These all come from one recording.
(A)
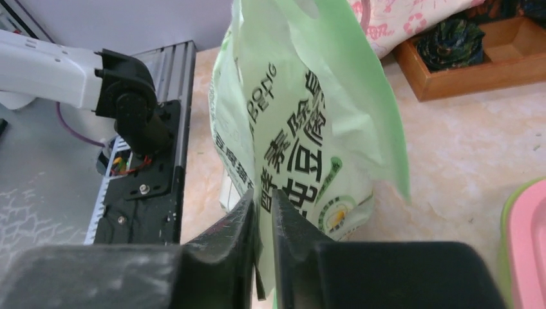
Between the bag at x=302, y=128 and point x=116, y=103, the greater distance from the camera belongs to point x=116, y=103.
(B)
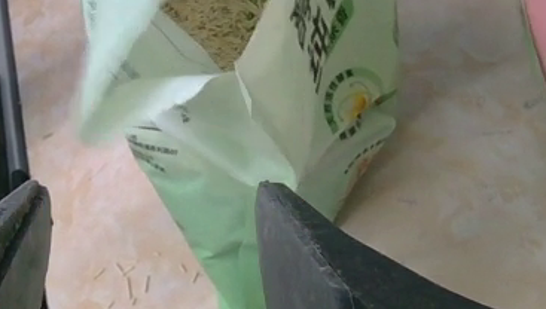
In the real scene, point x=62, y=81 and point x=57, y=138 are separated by 67 mm, point to point.
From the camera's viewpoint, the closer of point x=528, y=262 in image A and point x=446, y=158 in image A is point x=528, y=262 in image A.
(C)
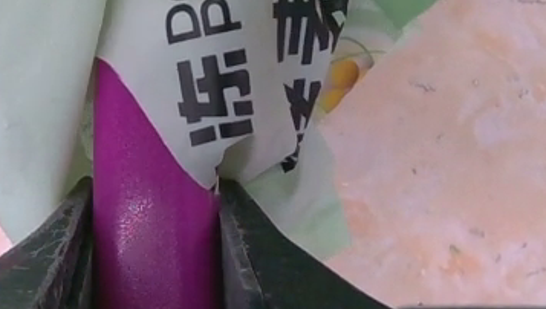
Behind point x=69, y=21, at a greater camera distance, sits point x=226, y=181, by 23 mm.
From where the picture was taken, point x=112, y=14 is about 115 mm away.
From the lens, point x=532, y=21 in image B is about 273 mm away.
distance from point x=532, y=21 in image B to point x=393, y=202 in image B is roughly 123 mm
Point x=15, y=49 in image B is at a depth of 608 mm.
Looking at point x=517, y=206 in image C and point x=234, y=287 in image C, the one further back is point x=517, y=206 in image C.
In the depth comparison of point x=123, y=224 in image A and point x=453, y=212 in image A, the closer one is point x=453, y=212 in image A.
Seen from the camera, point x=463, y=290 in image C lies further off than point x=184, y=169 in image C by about 159 mm.
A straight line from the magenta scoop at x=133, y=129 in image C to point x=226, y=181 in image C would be 23 mm long.
